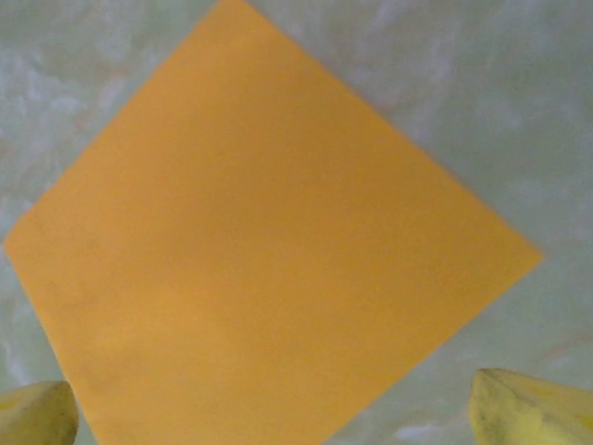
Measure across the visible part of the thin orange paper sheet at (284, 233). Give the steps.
Physical span ≈ 19.7 cm
Edge pixels: (98, 439), (386, 123)
Span in the image = √((386 - 98)² + (439 - 123)²) = 428 px
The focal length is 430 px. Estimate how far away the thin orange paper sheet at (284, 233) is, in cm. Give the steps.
Distance from the camera = focal length · physical span / span in the image = 430 · 19.7 / 428 = 19.8 cm
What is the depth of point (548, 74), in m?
0.16
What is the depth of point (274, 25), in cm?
21.2
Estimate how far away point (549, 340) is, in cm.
14.2
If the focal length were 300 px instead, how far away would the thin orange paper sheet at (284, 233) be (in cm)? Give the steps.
Distance from the camera = focal length · physical span / span in the image = 300 · 19.7 / 428 = 13.8 cm
